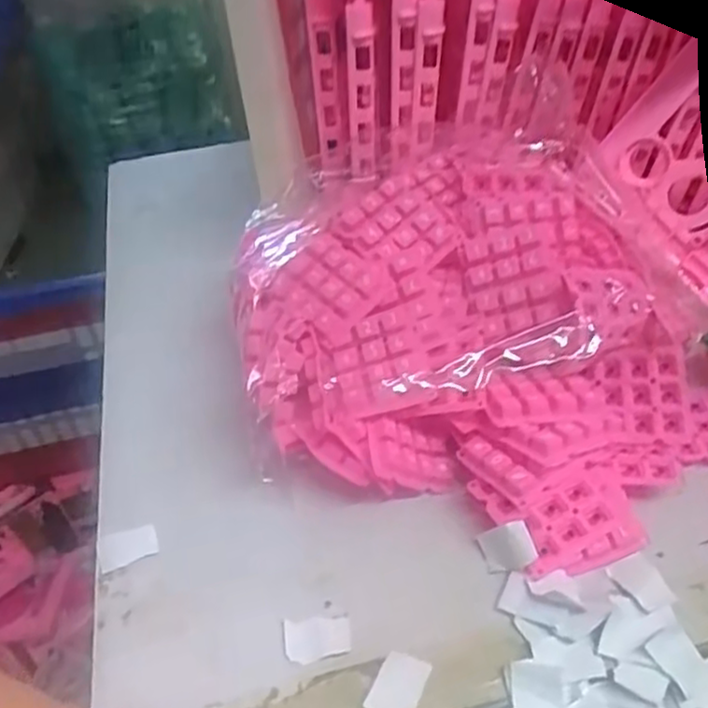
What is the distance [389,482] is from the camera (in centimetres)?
37.0

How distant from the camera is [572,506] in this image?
349 millimetres

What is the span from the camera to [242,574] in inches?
14.42

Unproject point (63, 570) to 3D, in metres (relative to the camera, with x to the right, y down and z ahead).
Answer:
(-0.405, 0.301, 1.023)

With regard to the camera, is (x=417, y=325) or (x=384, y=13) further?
(x=384, y=13)

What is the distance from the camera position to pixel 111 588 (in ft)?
1.184

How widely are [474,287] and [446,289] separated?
0.016 meters

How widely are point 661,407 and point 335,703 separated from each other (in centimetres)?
22.1

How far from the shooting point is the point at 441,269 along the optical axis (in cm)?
42.6

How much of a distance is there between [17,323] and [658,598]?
93.7 centimetres

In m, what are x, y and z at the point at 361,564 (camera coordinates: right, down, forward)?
(0.003, 0.104, 0.363)

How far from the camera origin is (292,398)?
0.385 metres

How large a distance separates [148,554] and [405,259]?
0.207 meters

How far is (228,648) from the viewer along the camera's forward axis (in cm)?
33.4

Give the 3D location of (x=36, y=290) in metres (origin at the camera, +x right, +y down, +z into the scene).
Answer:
(-0.437, -0.087, 1.014)

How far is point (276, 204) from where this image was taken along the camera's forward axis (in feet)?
1.632

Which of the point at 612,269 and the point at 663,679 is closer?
the point at 663,679

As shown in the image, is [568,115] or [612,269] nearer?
[612,269]

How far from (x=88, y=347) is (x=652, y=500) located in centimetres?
89.3

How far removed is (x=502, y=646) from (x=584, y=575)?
0.055 metres

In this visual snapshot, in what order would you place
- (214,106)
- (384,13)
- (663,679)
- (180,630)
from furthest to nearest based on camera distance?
(214,106), (384,13), (180,630), (663,679)

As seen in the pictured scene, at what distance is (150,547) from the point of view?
382 millimetres

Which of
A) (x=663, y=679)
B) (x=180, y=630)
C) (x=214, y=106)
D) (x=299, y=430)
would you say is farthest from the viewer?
(x=214, y=106)
